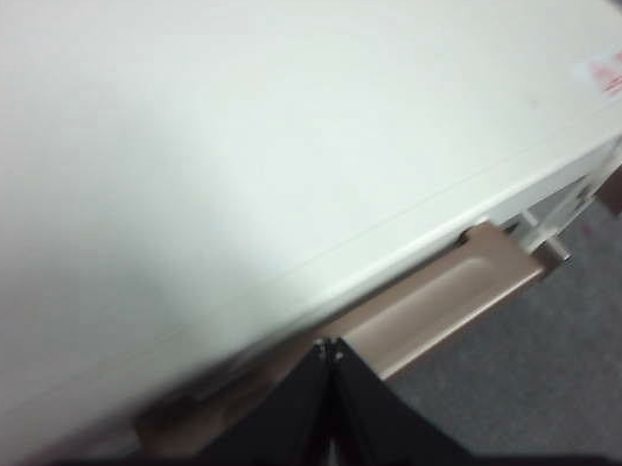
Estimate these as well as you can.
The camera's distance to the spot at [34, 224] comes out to 0.151 meters.
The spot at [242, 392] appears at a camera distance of 0.144 meters.
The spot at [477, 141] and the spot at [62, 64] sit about 0.146 meters from each other.
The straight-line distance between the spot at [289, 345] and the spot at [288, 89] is 0.093 meters.
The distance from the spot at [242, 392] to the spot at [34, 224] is 0.074 meters.
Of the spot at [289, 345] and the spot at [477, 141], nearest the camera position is the spot at [289, 345].
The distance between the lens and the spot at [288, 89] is 0.193 meters.
